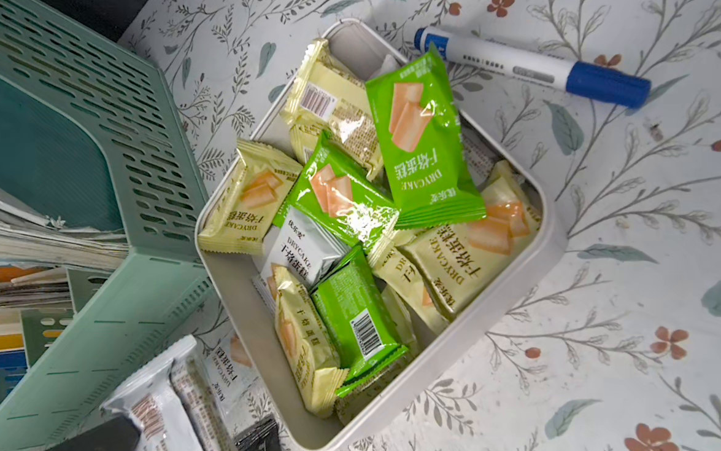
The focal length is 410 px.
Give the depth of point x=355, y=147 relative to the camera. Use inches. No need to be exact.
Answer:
10
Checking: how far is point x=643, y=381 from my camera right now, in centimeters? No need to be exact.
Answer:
19
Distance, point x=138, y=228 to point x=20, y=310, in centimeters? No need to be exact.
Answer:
17
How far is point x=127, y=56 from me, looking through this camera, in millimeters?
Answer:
459
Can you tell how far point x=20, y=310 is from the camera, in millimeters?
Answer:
374
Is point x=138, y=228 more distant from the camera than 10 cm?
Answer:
yes
